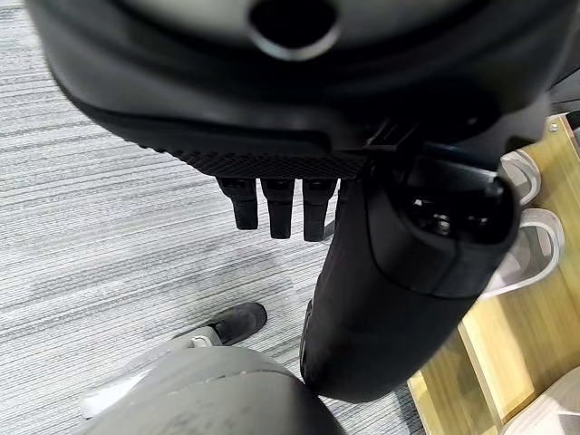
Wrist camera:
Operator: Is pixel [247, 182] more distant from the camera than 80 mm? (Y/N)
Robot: Y
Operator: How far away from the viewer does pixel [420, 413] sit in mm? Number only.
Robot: 573
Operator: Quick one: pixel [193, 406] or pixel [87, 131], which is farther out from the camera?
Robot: pixel [87, 131]
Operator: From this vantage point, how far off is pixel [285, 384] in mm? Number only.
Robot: 84
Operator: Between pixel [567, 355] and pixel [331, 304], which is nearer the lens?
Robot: pixel [331, 304]
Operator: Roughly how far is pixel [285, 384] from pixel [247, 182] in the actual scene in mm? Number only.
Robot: 82
